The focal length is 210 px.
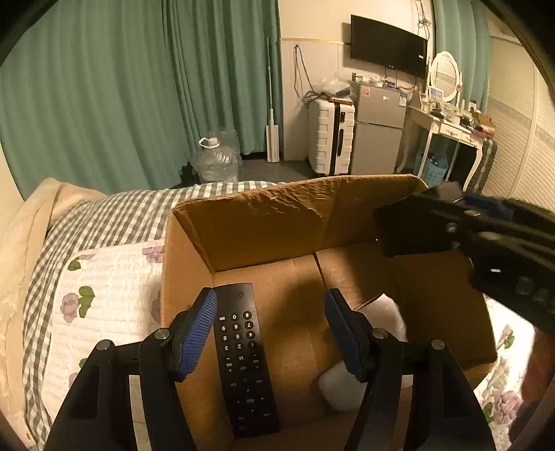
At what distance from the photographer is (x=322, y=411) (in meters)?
0.141

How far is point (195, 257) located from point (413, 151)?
7.103 ft

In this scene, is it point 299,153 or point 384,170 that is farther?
point 299,153

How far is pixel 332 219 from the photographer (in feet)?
0.626

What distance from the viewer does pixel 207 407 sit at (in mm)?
106

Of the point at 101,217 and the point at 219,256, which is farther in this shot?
the point at 101,217

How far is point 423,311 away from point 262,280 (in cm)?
17.5

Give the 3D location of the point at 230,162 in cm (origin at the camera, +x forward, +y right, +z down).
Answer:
(131.9, -25.5, -49.2)

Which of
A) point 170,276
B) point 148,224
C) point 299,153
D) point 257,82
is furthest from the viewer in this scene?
point 299,153

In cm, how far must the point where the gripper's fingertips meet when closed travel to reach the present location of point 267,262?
9.7

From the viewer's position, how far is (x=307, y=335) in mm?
189

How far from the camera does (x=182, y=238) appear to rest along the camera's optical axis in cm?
14.7

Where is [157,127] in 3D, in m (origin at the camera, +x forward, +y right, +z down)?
(1.278, -0.828, -0.816)

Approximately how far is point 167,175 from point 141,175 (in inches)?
13.34

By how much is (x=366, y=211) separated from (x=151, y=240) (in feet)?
0.844

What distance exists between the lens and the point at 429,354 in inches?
2.17

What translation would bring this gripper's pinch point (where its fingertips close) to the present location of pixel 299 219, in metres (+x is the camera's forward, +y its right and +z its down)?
(0.049, 0.026, -0.051)

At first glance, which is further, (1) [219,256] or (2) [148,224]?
(2) [148,224]

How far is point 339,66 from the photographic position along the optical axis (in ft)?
4.061

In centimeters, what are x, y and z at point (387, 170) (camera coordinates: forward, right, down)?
(149.6, 97.2, -55.1)

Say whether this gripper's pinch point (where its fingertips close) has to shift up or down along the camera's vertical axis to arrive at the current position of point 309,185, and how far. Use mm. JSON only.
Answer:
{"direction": "up", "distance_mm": 74}

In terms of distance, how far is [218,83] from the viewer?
4.783ft

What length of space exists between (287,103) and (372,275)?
1.779 metres

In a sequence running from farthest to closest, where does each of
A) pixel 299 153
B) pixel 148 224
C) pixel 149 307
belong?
pixel 299 153, pixel 148 224, pixel 149 307

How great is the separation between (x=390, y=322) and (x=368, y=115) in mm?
1517

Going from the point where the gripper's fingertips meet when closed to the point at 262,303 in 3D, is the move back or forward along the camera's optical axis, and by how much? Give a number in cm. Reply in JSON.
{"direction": "forward", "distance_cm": 7.5}

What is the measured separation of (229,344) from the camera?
16.9 centimetres
